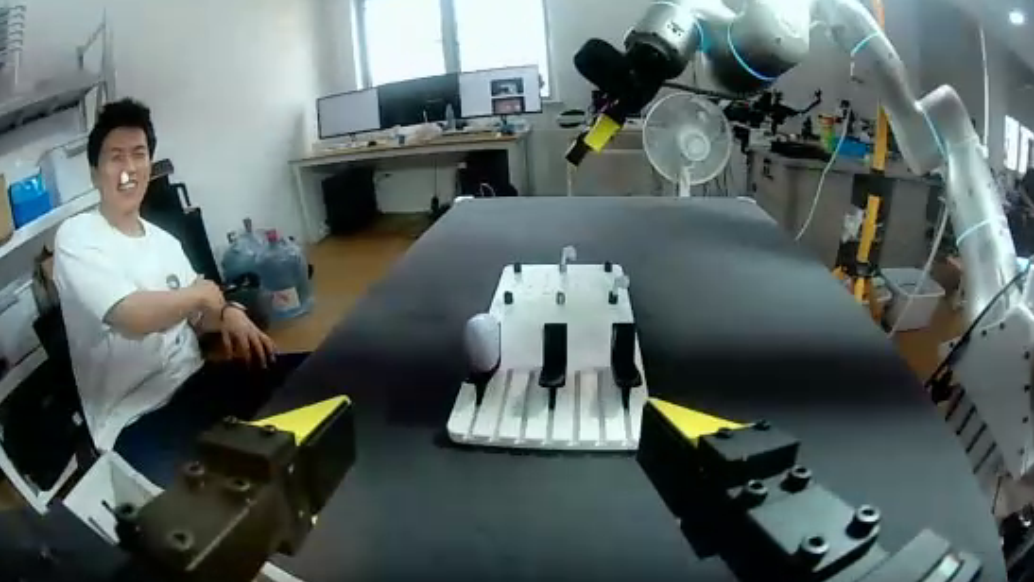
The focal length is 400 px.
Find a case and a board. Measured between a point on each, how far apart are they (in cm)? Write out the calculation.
Case: pixel (481, 344), depth: about 31.2 cm
Board: pixel (524, 422), depth: about 28.5 cm
Gap across the image: about 6.5 cm
Depth gap = 31.2 - 28.5 = 2.7 cm
Straight-line distance = sqrt(gap across the image^2 + depth gap^2) = sqrt(6.5^2 + 2.7^2) = 7.0 cm
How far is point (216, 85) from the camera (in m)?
1.91
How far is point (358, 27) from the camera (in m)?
2.87
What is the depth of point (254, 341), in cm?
75.9
